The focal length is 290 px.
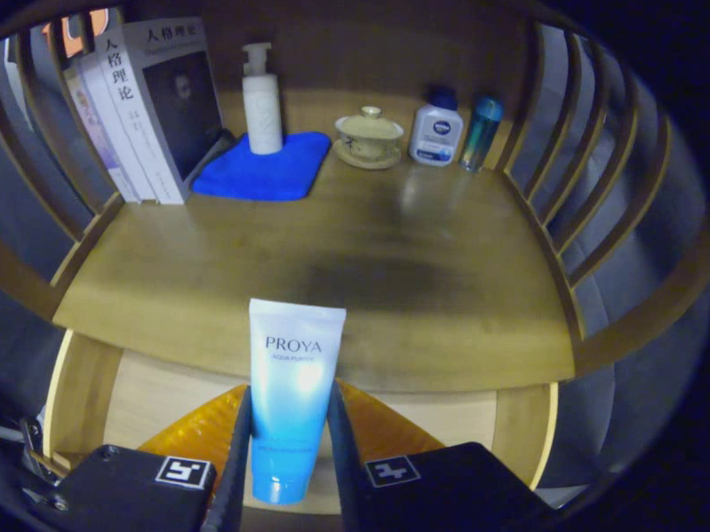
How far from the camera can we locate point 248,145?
0.341 meters

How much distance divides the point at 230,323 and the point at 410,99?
36.9 cm

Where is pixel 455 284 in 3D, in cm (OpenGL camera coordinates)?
(9.1, -1.8, -24.5)

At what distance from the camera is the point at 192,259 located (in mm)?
231

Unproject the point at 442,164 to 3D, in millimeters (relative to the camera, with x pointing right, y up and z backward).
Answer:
(130, 163, -371)

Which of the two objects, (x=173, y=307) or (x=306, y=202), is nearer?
(x=173, y=307)

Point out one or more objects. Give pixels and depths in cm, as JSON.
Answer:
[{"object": "blue cloth", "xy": [265, 168], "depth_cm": 30.0}, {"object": "white pump bottle", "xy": [262, 101], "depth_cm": 27.7}, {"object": "open drawer", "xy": [73, 385], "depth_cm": 15.4}, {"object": "teal bottle", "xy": [482, 132], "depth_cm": 32.7}, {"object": "countertop stand leaning books", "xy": [145, 101], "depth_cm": 16.1}, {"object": "wooden countertop", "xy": [331, 279], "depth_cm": 23.5}]

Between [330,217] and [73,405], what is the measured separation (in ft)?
1.204

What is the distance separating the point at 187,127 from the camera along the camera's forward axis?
0.247 m

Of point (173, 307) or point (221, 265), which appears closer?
point (173, 307)

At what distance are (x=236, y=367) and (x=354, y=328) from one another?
92mm

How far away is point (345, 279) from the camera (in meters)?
0.236

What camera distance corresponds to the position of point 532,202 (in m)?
0.313

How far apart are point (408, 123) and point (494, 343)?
326mm

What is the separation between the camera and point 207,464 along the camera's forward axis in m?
0.054

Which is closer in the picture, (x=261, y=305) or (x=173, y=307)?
(x=261, y=305)

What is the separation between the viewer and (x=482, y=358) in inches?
7.93

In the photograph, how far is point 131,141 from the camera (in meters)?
0.193
